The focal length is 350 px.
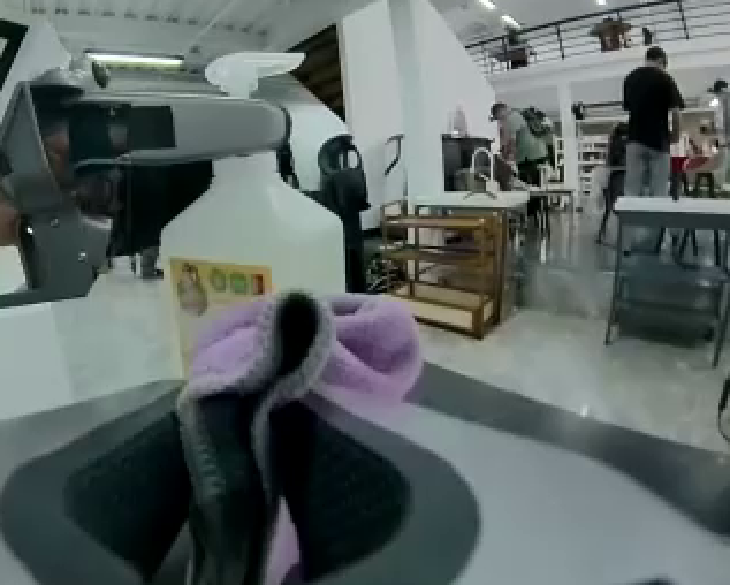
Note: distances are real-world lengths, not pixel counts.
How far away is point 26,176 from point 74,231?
0.04m

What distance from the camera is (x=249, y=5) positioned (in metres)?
2.62

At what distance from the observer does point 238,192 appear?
159mm

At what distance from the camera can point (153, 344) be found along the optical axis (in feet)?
6.29

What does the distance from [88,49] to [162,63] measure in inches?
34.79

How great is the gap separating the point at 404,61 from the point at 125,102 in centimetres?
293.5

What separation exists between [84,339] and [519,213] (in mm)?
3043

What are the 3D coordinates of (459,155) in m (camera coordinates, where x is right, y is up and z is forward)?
(0.949, 1.247, 3.255)

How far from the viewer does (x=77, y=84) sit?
95 mm

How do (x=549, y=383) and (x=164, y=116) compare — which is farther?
(x=549, y=383)

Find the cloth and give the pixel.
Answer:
(328, 346)

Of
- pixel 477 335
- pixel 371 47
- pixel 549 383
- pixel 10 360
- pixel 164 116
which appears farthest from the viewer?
pixel 371 47

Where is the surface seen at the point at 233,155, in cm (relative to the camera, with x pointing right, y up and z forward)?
(-5.7, 6.1, 14.0)

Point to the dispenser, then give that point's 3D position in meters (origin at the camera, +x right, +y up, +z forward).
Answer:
(247,247), at (-0.057, 0.021, 0.164)

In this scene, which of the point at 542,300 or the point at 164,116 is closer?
the point at 164,116

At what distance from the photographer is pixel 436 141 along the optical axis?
2.67 meters

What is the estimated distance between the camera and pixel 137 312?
7.652 feet

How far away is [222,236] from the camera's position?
16.1 centimetres

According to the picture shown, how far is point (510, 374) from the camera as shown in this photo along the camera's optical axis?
180.9 cm
